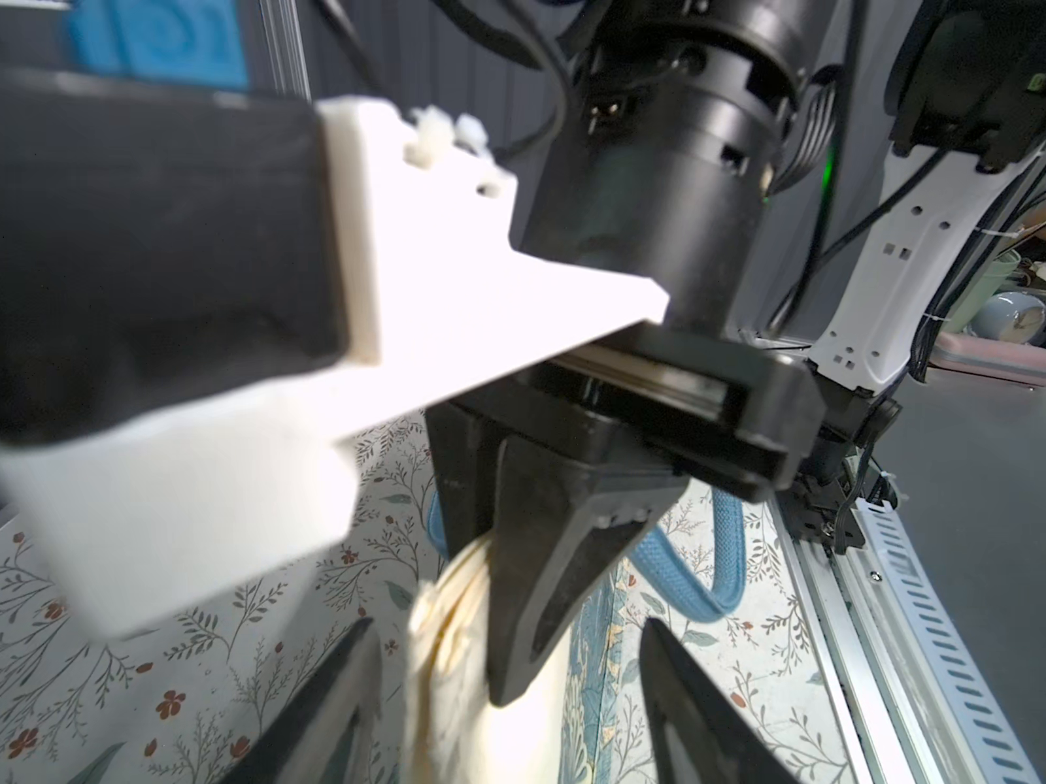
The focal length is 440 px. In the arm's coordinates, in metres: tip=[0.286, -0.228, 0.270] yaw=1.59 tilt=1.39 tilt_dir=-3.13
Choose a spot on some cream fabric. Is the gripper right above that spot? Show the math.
Cream fabric: pixel (457, 679)
Spot straight below the gripper: (506, 644)
Error right in the picture ≈ -0.010 m
Error up in the picture ≈ -0.005 m
Picture right, in the arm's axes = (cos(yaw), sin(yaw)) = (cos(1.59), sin(1.59)) = (-0.019, 1.000)
Picture up, in the arm's axes = (-sin(yaw), cos(yaw)) = (-1.000, -0.019)
Move = error right × picture right + error up × picture up = -0.010 × (-0.019, 1.000) + (-0.005) × (-1.000, -0.019) = (0.005, -0.010) m
Target = tip + move = (0.286, -0.228) + (0.005, -0.010) = (0.291, -0.238) m
Length of the move = √(0.005² + (-0.010)²) = 0.011 m
Lined up (within 0.02 m)? 0.011 < 0.02, so yes
